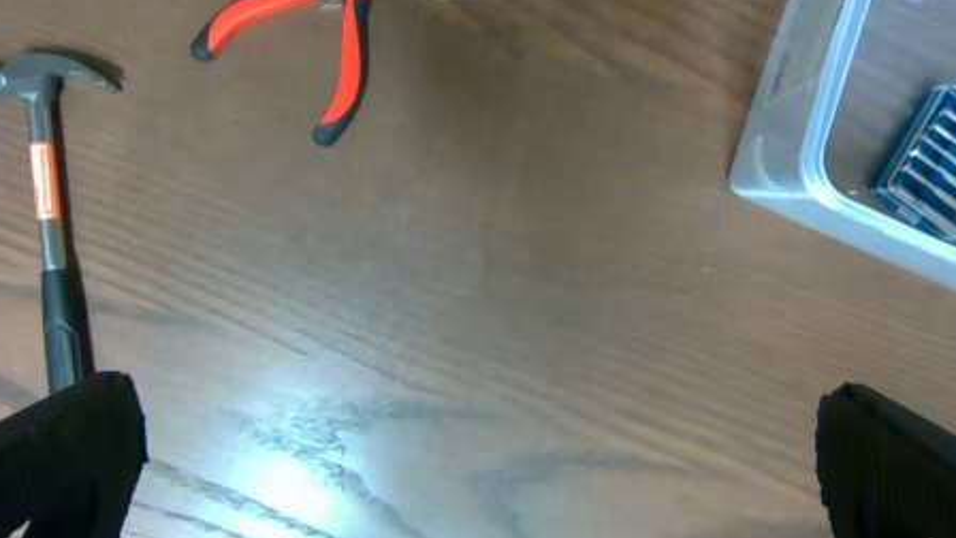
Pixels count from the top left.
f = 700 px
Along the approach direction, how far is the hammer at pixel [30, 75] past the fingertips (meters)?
About 0.239 meters.
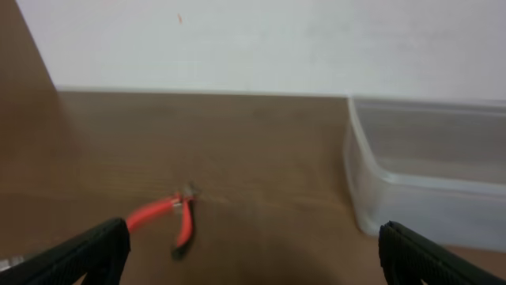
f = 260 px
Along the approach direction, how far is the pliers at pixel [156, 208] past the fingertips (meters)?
About 0.177 meters.
